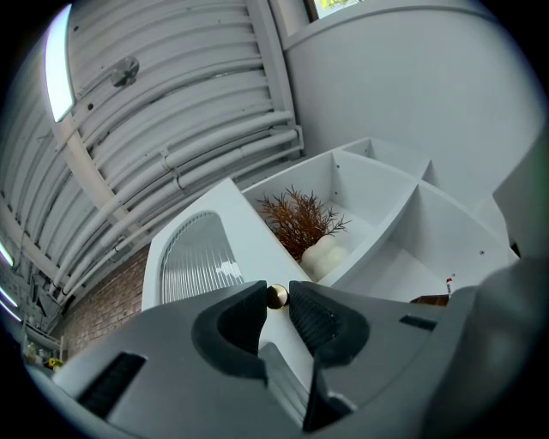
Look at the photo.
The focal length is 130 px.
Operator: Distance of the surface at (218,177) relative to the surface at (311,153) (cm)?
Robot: Straight line: 91.2 cm.
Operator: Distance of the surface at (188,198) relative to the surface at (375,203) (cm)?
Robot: Straight line: 110.8 cm.
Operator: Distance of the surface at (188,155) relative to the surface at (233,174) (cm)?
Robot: Straight line: 35.4 cm.
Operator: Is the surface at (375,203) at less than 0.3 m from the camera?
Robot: No.
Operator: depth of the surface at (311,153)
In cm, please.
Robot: 120.4 cm or so.
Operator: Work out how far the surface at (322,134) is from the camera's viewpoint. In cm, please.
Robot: I'd estimate 96.1 cm.
